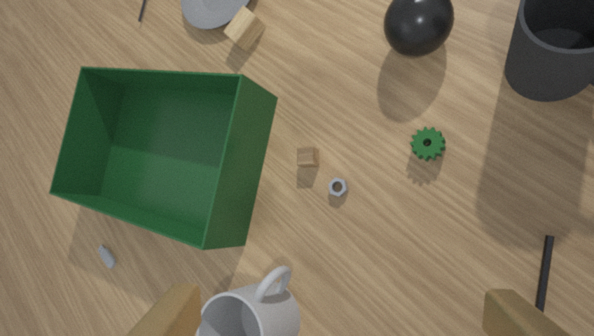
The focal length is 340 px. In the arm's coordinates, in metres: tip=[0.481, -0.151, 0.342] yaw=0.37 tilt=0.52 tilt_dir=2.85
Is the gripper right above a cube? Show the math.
Cube: at (307, 157)
Going straight down, the gripper lands at: (426, 249)
Gap right in the picture ≈ -0.122 m
Gap up in the picture ≈ 0.099 m
Picture right, in the arm's axes = (cos(yaw), sin(yaw)) = (cos(0.37), sin(0.37)) = (0.932, 0.362)
Picture up, in the arm's axes = (-sin(yaw), cos(yaw)) = (-0.362, 0.932)
Move = gap right × picture right + gap up × picture up = -0.122 × (0.932, 0.362) + 0.099 × (-0.362, 0.932) = (-0.150, 0.048) m
New position = tip + move = (0.481, -0.151) + (-0.150, 0.048) = (0.331, -0.103) m
Distance to move = √((-0.150)² + 0.048²) = 0.157 m
Lined up (within 0.02 m)? 0.157 ≥ 0.02, so no
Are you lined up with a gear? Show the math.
Gear: at (427, 138)
Going straight down, the gripper lands at: (426, 249)
Gap right in the picture ≈ 0.007 m
Gap up in the picture ≈ 0.110 m
Picture right, in the arm's axes = (cos(yaw), sin(yaw)) = (cos(0.37), sin(0.37)) = (0.932, 0.362)
Picture up, in the arm's axes = (-sin(yaw), cos(yaw)) = (-0.362, 0.932)
Move = gap right × picture right + gap up × picture up = 0.007 × (0.932, 0.362) + 0.110 × (-0.362, 0.932) = (-0.033, 0.105) m
New position = tip + move = (0.481, -0.151) + (-0.033, 0.105) = (0.448, -0.046) m
Distance to move = √((-0.033)² + 0.105²) = 0.110 m
Lined up (within 0.02 m)? 0.110 ≥ 0.02, so no
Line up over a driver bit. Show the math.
Driver bit: at (544, 272)
Going straight down, the gripper lands at: (426, 249)
Gap right in the picture ≈ 0.095 m
Gap up in the picture ≈ -0.014 m
Picture right, in the arm's axes = (cos(yaw), sin(yaw)) = (cos(0.37), sin(0.37)) = (0.932, 0.362)
Picture up, in the arm's axes = (-sin(yaw), cos(yaw)) = (-0.362, 0.932)
Move = gap right × picture right + gap up × picture up = 0.095 × (0.932, 0.362) + (-0.014) × (-0.362, 0.932) = (0.094, 0.021) m
New position = tip + move = (0.481, -0.151) + (0.094, 0.021) = (0.575, -0.130) m
Distance to move = √(0.094² + 0.021²) = 0.096 m
Lined up before the move (within 0.02 m)? 0.096 ≥ 0.02, so no
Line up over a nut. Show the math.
Nut: at (333, 184)
Going straight down, the gripper lands at: (426, 249)
Gap right in the picture ≈ -0.096 m
Gap up in the picture ≈ 0.068 m
Picture right, in the arm's axes = (cos(yaw), sin(yaw)) = (cos(0.37), sin(0.37)) = (0.932, 0.362)
Picture up, in the arm's axes = (-sin(yaw), cos(yaw)) = (-0.362, 0.932)
Move = gap right × picture right + gap up × picture up = -0.096 × (0.932, 0.362) + 0.068 × (-0.362, 0.932) = (-0.114, 0.029) m
New position = tip + move = (0.481, -0.151) + (-0.114, 0.029) = (0.367, -0.122) m
Distance to move = √((-0.114)² + 0.029²) = 0.118 m
Lined up before the move (within 0.02 m)? 0.118 ≥ 0.02, so no
